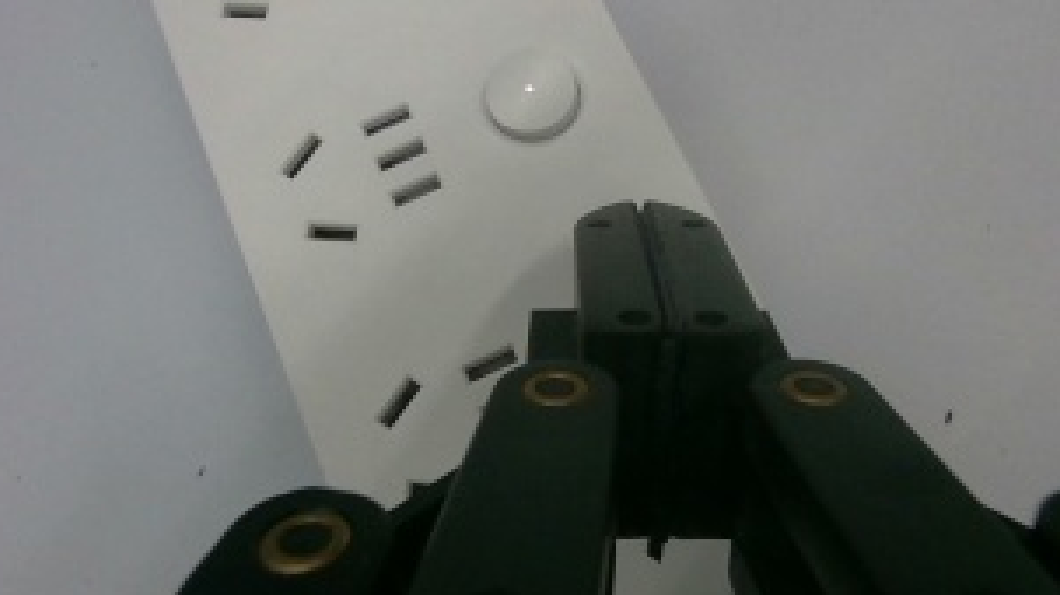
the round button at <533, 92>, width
approximately 15 millimeters
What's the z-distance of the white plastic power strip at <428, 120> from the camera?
approximately 119 millimeters
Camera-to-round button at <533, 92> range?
approximately 117 millimeters
